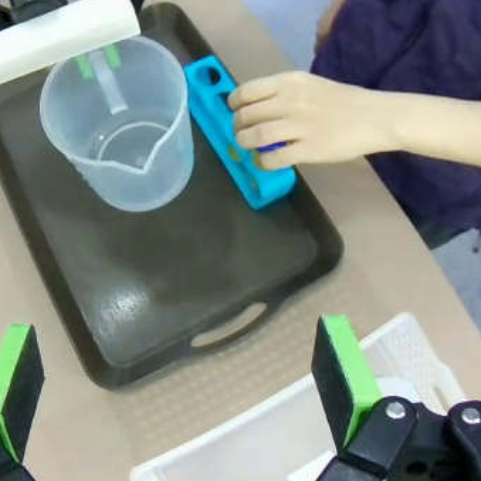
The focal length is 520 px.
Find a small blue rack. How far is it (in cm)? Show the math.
Position in the image: (212, 84)
Endpoints: (192, 64), (278, 197)
Size in pixels = sqrt((278 - 192)^2 + (197 - 64)^2) = 158 px
True size: about 17.2 cm
Depth = focal length * true size / size in pixels = 520 * 17.2 / 158 = 56.6 cm
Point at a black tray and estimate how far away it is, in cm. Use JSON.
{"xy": [148, 288], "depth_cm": 51.9}
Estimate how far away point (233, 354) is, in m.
0.495
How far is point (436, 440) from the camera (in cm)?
8.6
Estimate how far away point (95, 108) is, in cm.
39.3
